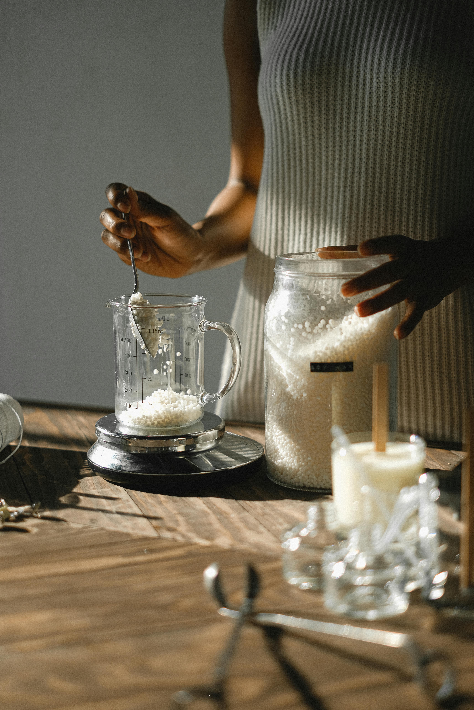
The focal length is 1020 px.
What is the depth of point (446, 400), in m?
1.409
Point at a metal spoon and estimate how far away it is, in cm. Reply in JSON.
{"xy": [134, 290], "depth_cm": 110.4}
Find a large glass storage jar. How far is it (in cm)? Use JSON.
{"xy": [320, 365], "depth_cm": 101.1}
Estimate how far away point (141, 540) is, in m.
0.937
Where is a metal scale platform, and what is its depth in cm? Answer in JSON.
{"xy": [173, 454], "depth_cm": 106.4}
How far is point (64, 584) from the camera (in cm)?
86.1
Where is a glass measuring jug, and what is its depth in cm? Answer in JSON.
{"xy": [171, 363], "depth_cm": 110.4}
